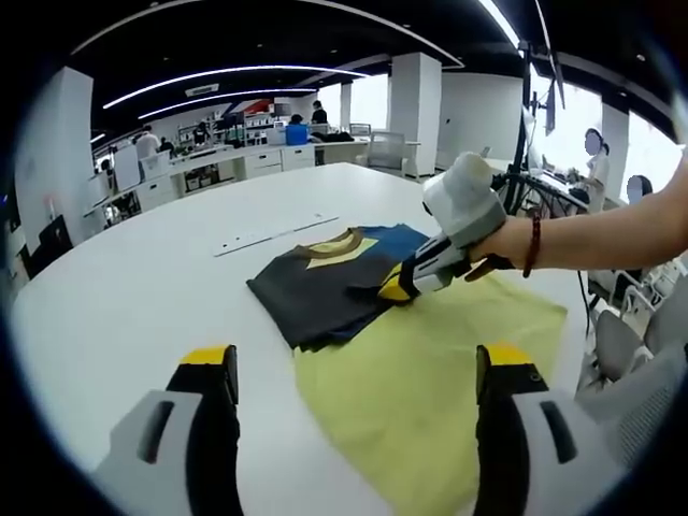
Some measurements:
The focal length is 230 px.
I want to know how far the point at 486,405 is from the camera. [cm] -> 6.4 centimetres
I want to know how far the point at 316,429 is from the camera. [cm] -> 15.0 centimetres
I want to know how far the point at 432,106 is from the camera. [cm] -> 368.1 centimetres
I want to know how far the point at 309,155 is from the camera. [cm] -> 232.5 centimetres
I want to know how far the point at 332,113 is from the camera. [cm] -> 590.2 centimetres
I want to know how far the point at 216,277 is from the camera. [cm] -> 32.4 centimetres
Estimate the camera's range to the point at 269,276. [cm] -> 32.7 centimetres
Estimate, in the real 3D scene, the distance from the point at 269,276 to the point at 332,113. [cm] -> 700.6 centimetres
